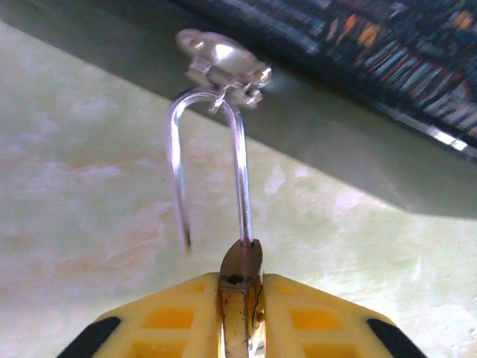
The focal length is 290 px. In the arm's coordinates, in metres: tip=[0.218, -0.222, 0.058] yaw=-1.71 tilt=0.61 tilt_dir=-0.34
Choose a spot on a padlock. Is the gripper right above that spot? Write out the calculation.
Padlock: pixel (240, 272)
Where the gripper would land: (241, 270)
Offset right in the image ~ -0.003 m
Offset up in the image ~ 0.004 m
Image right, in the arm's axes = (cos(yaw), sin(yaw)) = (cos(-1.71), sin(-1.71)) = (-0.139, -0.990)
Image up, in the arm's axes = (-sin(yaw), cos(yaw)) = (0.990, -0.139)
Move = offset right * image right + offset up * image up = -0.003 * (-0.139, -0.990) + 0.004 * (0.990, -0.139) = (0.004, 0.002) m
Goal = tip + move = (0.218, -0.222) + (0.004, 0.002) = (0.222, -0.220) m
Length of the move = sqrt(0.004**2 + 0.002**2) = 0.004 m
Lined up (within 0.02 m)? 0.004 < 0.02, so yes
